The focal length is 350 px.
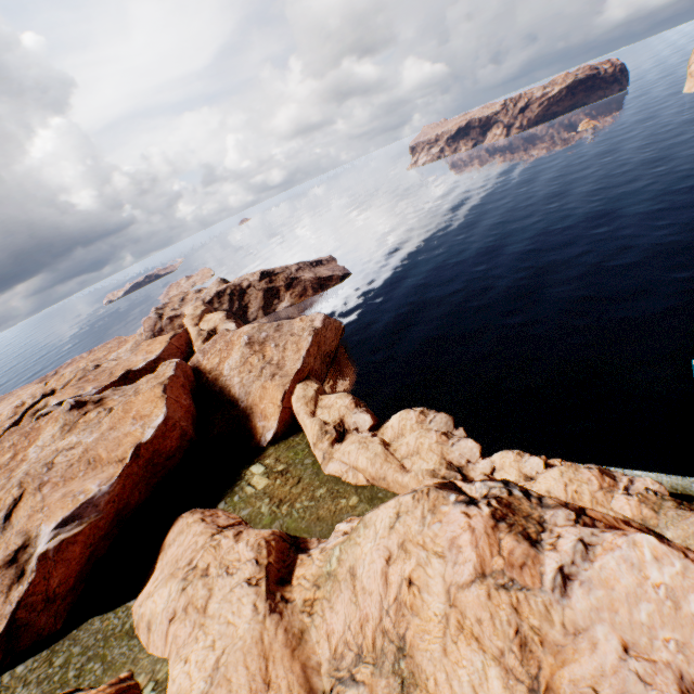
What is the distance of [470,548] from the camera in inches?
712

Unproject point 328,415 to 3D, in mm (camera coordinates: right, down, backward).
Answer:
(-2210, 8018, -40406)

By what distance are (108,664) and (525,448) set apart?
35.4 meters

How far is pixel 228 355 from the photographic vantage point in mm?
60062

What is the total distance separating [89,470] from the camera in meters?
37.0

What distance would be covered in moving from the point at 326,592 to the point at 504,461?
57.1 ft

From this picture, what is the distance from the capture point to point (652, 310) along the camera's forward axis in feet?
131

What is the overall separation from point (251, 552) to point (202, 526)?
7646 mm

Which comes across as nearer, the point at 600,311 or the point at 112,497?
the point at 112,497

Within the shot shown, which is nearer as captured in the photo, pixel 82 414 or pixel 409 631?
pixel 409 631

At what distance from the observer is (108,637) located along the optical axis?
24844 mm

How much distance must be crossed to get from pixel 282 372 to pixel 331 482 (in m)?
18.8

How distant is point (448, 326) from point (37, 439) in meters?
62.1

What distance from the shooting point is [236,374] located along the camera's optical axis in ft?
183

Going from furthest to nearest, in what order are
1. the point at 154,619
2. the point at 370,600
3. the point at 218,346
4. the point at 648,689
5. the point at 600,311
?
the point at 218,346 > the point at 600,311 > the point at 154,619 > the point at 370,600 > the point at 648,689

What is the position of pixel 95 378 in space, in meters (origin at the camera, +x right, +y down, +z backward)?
(-48.92, 6.23, -67.62)

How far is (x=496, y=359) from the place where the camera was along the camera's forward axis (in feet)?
141

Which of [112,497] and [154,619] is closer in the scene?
[154,619]

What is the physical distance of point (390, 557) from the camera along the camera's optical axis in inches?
761

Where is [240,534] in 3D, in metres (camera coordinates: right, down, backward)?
(-8.22, 14.40, -26.72)

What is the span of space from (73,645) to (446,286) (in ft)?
207

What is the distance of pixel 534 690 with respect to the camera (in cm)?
1458

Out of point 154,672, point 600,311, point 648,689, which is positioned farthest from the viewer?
point 600,311
